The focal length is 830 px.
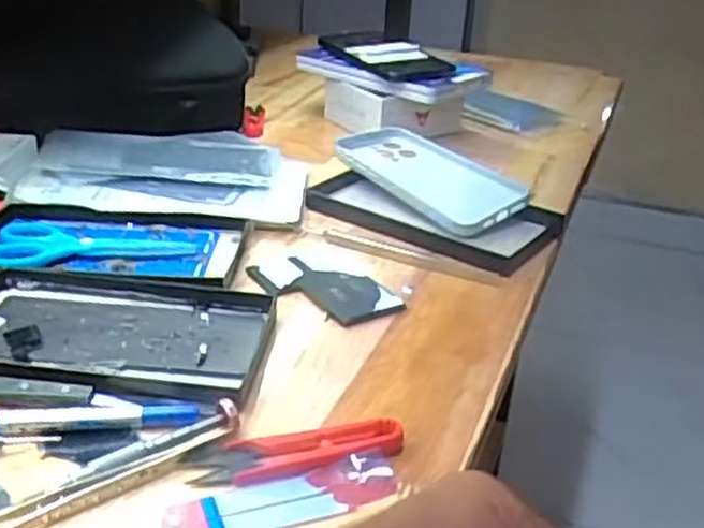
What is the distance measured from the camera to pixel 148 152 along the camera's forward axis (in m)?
0.64

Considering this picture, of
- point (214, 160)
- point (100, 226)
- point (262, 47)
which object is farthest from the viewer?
point (262, 47)

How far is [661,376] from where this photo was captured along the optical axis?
5.590ft

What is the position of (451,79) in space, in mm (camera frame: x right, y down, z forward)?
(88, -163, 746)

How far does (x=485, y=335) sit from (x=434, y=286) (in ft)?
0.21

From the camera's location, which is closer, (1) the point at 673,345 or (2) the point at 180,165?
(2) the point at 180,165

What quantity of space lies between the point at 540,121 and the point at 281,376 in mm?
487

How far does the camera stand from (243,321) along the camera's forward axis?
489mm

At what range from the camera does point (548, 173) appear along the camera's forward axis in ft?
2.41

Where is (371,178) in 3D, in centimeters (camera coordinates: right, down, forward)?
(1.5, -6.6, 65.1)

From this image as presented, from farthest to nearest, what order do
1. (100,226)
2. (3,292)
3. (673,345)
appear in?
(673,345)
(100,226)
(3,292)

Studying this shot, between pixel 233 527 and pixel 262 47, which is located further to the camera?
pixel 262 47

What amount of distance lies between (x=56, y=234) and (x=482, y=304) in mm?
283

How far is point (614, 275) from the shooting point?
1.88m

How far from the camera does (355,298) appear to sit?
1.685 ft

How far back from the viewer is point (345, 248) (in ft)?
1.91

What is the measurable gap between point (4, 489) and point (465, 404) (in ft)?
0.74

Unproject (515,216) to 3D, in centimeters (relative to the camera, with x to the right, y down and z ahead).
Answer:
(11.9, -3.5, 61.4)

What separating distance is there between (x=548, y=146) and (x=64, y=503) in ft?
1.91

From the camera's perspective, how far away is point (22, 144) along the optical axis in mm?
614

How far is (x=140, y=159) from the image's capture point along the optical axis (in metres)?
0.63

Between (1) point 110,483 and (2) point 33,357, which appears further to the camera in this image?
(2) point 33,357

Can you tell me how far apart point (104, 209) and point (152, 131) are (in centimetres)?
13.6
